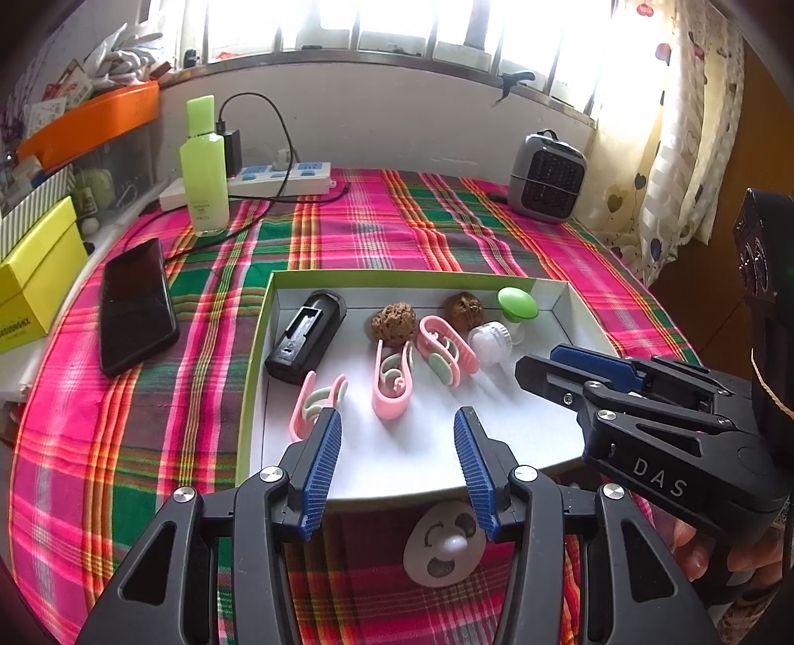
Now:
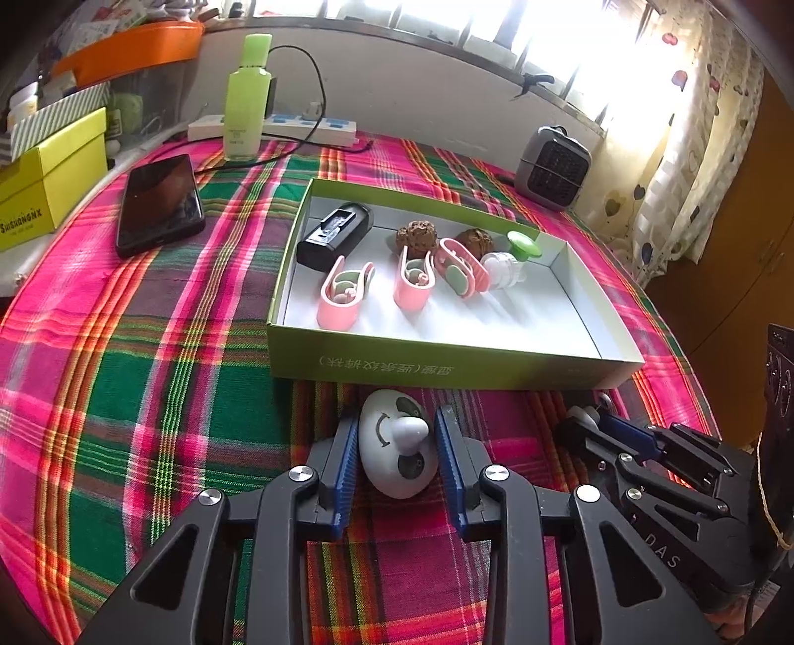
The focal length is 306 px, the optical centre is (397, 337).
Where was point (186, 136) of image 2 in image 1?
[160, 206]
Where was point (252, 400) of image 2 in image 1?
hidden
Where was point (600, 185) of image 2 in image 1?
[599, 181]
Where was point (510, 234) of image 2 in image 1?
[501, 294]
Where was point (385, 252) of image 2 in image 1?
[363, 343]
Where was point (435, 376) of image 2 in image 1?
[412, 505]
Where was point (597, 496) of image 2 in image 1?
on the gripper
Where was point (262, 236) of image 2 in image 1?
[235, 342]
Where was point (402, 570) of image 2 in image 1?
out of view
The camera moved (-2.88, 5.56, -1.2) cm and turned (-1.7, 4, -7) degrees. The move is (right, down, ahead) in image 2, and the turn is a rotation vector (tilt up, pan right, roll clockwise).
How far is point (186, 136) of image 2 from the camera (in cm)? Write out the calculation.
In image 1: (160, 206)
Lens distortion: too large to triangulate
Depth by eye ≈ 30.8 cm
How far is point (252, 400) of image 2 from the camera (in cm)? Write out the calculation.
In image 1: hidden, so can't triangulate
Depth by eye ≈ 12.4 cm
